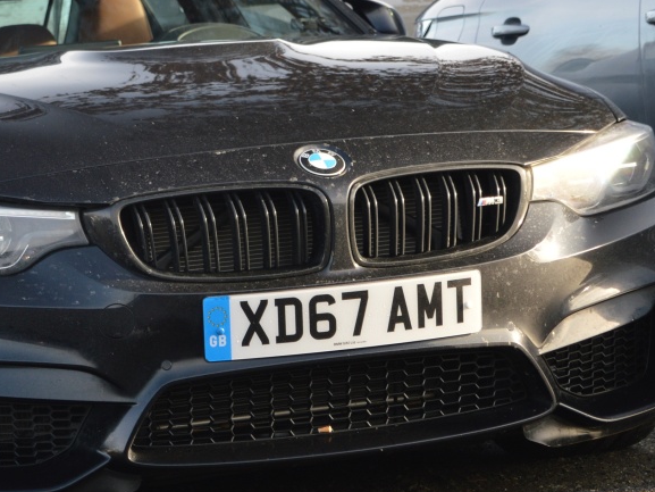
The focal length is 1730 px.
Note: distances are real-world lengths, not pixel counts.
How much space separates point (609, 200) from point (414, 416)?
657mm

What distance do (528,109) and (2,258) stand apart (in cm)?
121

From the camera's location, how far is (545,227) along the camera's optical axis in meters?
3.61

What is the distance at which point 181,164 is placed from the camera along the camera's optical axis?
340 cm

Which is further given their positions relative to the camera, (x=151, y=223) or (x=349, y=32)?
(x=349, y=32)

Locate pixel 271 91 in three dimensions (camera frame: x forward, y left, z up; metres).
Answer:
(3.76, 0.12, 0.34)

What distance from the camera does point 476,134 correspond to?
3.62m

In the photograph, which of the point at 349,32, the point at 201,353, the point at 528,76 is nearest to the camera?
the point at 201,353

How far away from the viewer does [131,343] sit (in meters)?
3.29

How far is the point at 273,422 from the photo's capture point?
3429 mm

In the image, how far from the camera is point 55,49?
179 inches

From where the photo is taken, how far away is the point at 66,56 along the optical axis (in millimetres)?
4325

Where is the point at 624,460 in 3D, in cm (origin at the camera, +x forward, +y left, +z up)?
(419, -70, -51)

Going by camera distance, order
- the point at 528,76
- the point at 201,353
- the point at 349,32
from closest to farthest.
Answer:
the point at 201,353
the point at 528,76
the point at 349,32

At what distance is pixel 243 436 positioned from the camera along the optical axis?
135 inches

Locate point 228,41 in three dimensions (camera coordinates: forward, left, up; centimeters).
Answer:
(444, 25, 53)

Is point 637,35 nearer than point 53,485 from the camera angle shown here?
No

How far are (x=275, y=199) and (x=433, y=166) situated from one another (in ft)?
1.11

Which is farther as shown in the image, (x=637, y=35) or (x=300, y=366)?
(x=637, y=35)

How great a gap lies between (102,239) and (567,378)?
3.45ft

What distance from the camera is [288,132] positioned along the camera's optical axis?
11.6ft

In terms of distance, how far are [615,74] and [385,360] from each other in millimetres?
2356

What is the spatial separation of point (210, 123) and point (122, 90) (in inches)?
13.5
